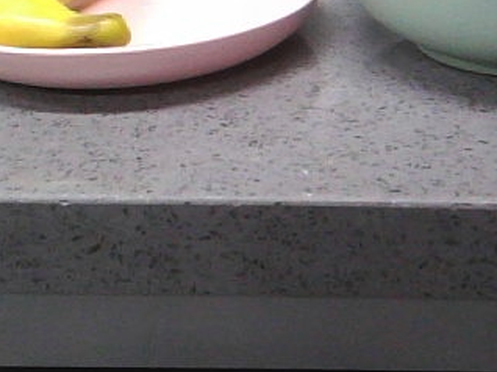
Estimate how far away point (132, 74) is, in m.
0.30
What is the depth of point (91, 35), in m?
0.29
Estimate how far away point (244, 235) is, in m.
0.26
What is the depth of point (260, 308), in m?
0.29
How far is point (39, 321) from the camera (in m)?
0.30
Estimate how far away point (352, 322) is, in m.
0.29
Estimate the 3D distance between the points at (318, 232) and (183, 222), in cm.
4.5
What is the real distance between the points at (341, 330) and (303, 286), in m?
0.04
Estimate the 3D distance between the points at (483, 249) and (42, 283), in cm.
15.2
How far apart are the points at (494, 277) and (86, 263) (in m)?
0.14
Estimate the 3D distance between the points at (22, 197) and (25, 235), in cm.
1.4
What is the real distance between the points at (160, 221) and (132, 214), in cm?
0.9
